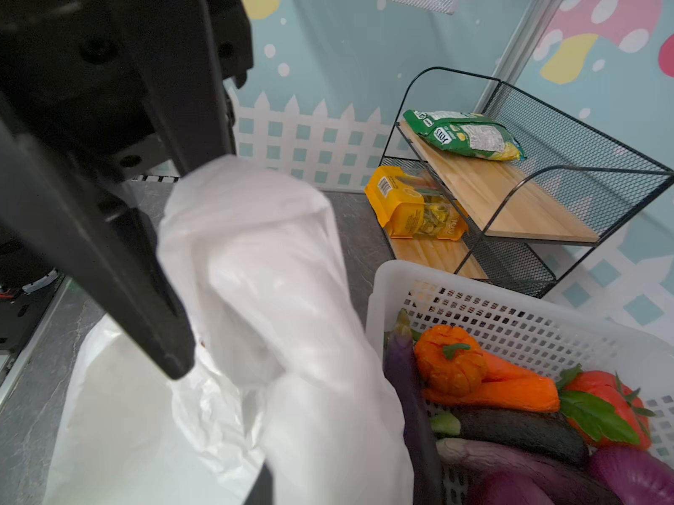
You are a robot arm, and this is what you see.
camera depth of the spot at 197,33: 0.059m
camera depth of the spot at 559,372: 0.395m
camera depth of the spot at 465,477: 0.307m
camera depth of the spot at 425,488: 0.254m
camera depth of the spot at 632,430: 0.316m
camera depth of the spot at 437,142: 0.430m
